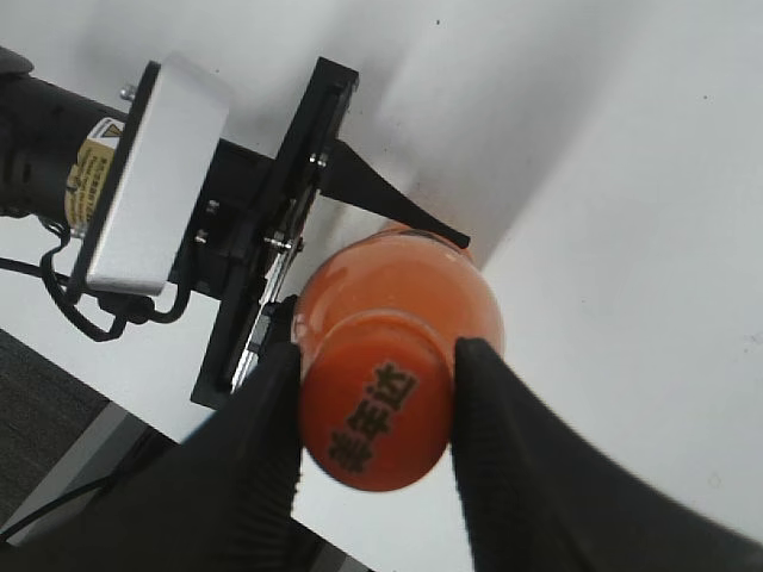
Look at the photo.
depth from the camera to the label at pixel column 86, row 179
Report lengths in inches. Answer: 9.0 in
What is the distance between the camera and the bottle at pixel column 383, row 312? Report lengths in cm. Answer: 11.6 cm
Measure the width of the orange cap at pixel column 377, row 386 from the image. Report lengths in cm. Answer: 2.8 cm
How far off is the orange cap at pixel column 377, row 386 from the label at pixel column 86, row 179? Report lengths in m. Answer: 0.179 m
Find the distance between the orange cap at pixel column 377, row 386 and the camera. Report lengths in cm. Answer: 10.3 cm
